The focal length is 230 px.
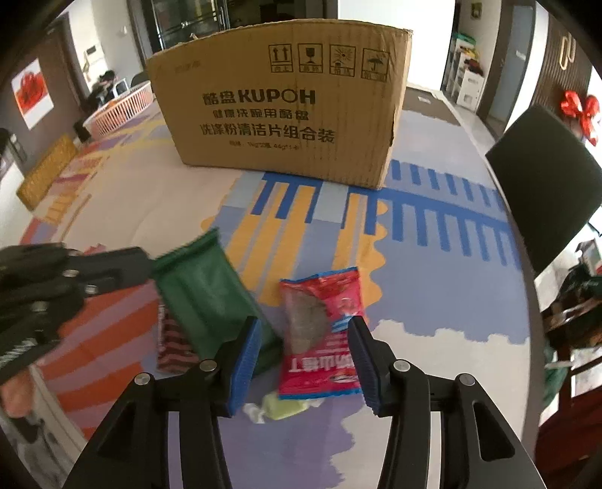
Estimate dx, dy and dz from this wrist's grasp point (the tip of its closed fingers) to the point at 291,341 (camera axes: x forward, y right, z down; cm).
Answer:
(0.0, -0.9, 1.2)

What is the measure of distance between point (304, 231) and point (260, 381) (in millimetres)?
116

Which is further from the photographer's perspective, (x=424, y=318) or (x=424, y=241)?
(x=424, y=241)

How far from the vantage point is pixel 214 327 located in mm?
120

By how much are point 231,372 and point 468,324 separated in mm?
162

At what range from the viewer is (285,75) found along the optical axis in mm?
125

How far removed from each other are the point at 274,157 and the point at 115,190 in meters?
0.247

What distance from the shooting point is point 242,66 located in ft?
0.400

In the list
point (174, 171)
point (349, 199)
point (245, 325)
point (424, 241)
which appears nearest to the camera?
point (245, 325)

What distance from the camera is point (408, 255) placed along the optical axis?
16.9 centimetres

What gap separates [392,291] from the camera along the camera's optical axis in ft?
0.509

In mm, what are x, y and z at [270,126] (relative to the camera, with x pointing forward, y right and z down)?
(169, -28, -110)

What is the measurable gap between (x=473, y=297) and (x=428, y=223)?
0.250 feet

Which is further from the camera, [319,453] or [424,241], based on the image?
[424,241]

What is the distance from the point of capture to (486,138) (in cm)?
168.4

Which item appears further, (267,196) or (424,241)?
(267,196)

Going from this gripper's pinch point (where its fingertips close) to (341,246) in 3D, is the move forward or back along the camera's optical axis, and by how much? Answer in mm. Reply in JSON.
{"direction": "forward", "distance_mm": 47}

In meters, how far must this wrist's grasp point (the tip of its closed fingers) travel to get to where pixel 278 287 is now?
0.039

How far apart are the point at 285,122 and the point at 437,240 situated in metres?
0.160

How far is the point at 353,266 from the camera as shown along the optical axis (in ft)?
0.546

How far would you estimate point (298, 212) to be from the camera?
0.638 ft

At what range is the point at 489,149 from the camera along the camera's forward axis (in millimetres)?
1574

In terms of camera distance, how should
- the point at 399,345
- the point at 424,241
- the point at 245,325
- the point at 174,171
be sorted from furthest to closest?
the point at 174,171, the point at 424,241, the point at 399,345, the point at 245,325

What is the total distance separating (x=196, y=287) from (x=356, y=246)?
117 millimetres

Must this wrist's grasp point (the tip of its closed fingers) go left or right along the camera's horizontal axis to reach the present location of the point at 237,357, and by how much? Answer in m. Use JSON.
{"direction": "left", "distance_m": 0.026}

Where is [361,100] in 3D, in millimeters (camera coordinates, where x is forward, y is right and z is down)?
(129, 40, -109)

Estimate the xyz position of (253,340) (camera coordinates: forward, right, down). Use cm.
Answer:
(9.6, -2.2, 3.6)
